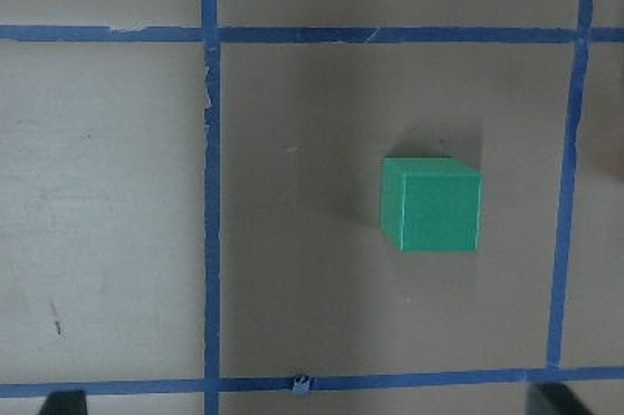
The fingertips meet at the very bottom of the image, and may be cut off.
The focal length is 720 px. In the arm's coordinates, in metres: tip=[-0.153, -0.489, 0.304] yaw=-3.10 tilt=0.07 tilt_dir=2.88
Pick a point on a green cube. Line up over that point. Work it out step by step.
Green cube: pixel (432, 195)
Going straight down, the gripper lands at: (235, 170)
Offset right in the image ≈ 0.115 m
Offset up in the image ≈ -0.010 m
Image right, in the arm's axes = (cos(yaw), sin(yaw)) = (cos(-3.10), sin(-3.10)) = (-0.999, -0.042)
Image up, in the arm's axes = (-sin(yaw), cos(yaw)) = (0.042, -0.999)
Move = offset right · image right + offset up · image up = 0.115 · (-0.999, -0.042) + (-0.010) · (0.042, -0.999) = (-0.115, 0.005) m
New position = tip + move = (-0.153, -0.489) + (-0.115, 0.005) = (-0.268, -0.484) m
Length of the move = √((-0.115)² + 0.005²) = 0.115 m
Lined up to begin with (within 0.02 m)? 0.115 ≥ 0.02, so no
